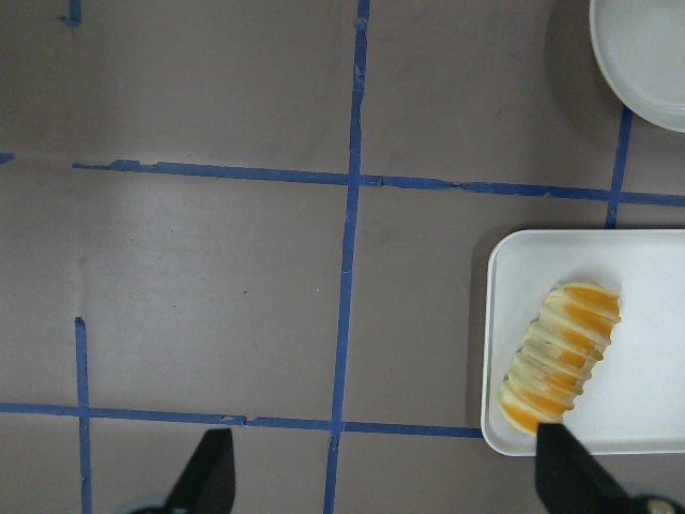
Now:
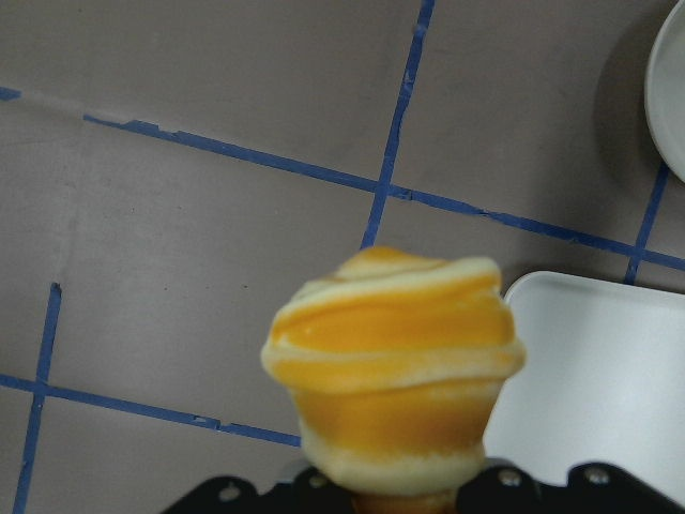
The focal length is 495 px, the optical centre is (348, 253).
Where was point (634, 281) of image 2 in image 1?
[615, 224]
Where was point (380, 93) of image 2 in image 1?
[335, 91]
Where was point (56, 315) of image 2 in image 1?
[84, 345]
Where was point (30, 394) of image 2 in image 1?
[76, 418]
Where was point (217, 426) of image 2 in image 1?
[244, 422]
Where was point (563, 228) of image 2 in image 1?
[535, 186]
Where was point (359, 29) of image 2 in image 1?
[303, 34]
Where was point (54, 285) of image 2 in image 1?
[77, 319]
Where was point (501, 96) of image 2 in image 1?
[451, 71]
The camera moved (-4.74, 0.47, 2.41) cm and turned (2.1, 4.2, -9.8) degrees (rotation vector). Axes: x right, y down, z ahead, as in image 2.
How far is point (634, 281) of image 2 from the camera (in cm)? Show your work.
In image 1: (615, 224)
Lens distortion: small
Corrected for the turn = (615, 224) rotated by (-2.1, -4.2, 9.8) degrees = (570, 284)
Disparity in x = 570 - 634 = -64 px
Pixels from centre = 570 - 348 = 222 px
Depth = (focal length * move right - pixels from centre * move ahead) / disparity = (495 * (-4.74) - 222 * 2.41) / (-64) = (-2346.3 - 535.02) / (-64) = -2881.32 / (-64) = 45.0 cm
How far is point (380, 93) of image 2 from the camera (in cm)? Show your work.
In image 1: (335, 91)
Lens distortion: small
Corrected for the turn = (335, 91) rotated by (-2.1, -4.2, 9.8) degrees = (325, 107)
Disparity in x = 325 - 380 = -55 px
Pixels from centre = 325 - 348 = -23 px
Depth = (focal length * move right - pixels from centre * move ahead) / disparity = (495 * (-4.74) - (-23) * 2.41) / (-55) = (-2346.3 - (-55.43)) / (-55) = -2290.87 / (-55) = 41.7 cm
